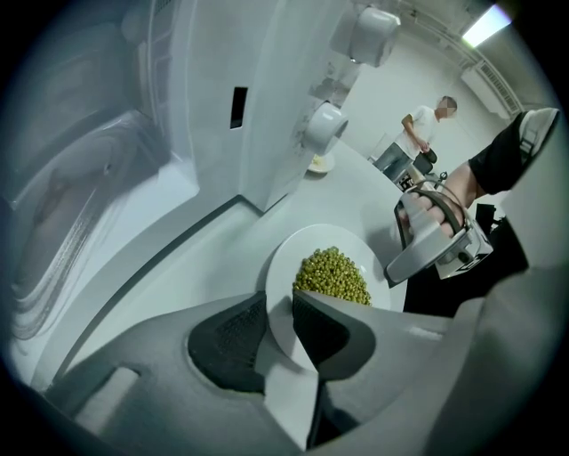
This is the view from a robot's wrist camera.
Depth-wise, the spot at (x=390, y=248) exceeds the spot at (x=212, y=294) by 104 millimeters.
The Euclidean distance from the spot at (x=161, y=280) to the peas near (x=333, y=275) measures 160 millimeters.
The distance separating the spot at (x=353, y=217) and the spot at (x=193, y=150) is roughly 222 millimeters.
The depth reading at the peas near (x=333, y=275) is 127 millimeters.
